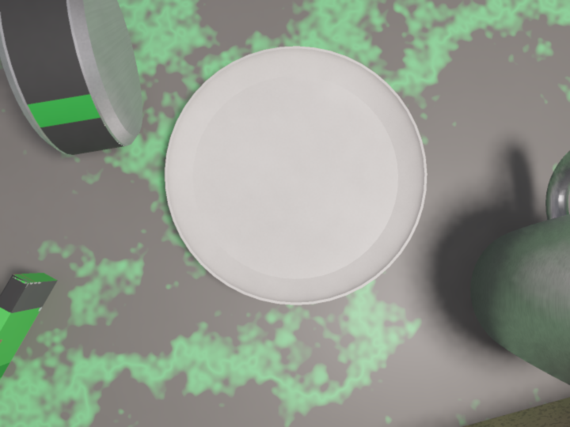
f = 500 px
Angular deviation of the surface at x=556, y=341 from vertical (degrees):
1°
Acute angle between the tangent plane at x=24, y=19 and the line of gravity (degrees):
89°
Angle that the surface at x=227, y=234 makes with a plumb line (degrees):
90°
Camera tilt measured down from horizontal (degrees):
85°
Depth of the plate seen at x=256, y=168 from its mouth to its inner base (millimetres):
9 mm
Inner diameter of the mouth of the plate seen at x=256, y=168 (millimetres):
133 mm
